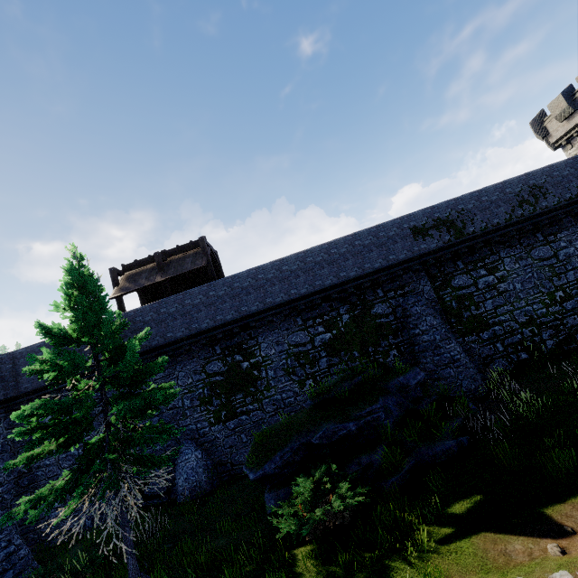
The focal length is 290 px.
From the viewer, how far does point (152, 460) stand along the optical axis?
32.1ft

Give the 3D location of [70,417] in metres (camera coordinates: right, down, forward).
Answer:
(-6.27, 3.70, 8.30)

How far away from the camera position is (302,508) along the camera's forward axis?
8000 millimetres

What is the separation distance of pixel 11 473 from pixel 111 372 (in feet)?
44.1

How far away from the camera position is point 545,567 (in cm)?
513

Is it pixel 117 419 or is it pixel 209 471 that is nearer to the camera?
pixel 117 419

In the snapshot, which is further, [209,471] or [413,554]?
[209,471]

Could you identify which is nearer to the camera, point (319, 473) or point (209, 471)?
point (319, 473)

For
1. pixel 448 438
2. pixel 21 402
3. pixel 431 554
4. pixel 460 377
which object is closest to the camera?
pixel 431 554

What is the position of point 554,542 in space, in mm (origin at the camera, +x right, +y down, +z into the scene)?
(5249, 5016, 5723)

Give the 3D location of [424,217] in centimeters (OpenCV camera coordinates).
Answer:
(796, -424, 1705)

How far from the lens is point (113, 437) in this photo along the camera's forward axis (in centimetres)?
885

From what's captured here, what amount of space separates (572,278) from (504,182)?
21.8 feet

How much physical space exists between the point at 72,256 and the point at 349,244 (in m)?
13.2

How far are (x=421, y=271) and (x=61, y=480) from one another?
1786 cm

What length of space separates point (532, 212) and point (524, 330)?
6.82 meters

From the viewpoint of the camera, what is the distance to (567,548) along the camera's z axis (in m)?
5.45

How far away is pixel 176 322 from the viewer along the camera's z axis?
1666 cm

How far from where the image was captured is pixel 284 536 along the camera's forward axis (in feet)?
27.1

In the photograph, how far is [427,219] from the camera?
1702cm

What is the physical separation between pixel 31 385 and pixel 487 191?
28.7 m

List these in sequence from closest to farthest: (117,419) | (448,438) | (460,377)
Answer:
(117,419)
(448,438)
(460,377)

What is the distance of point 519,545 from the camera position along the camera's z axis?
5898mm
